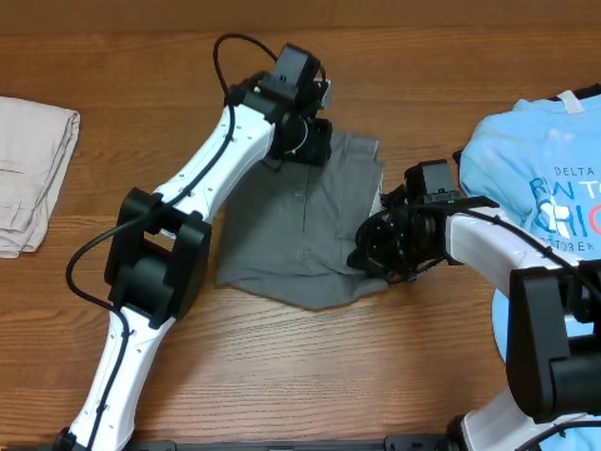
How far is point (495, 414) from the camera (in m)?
0.604
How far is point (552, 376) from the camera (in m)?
0.462
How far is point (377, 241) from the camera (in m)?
0.831
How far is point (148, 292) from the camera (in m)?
0.586
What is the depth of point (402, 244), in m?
0.796
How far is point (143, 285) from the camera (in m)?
0.585
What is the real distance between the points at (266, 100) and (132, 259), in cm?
25.1
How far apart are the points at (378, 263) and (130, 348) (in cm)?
38.5
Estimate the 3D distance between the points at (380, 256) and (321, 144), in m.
0.183
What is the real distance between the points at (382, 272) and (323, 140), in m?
0.212
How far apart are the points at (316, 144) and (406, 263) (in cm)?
21.5
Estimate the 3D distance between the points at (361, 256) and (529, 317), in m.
0.361
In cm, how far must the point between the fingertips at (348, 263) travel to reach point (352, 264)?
2.2
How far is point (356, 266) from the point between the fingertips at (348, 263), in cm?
3.6
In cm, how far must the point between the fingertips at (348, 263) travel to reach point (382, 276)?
8.2
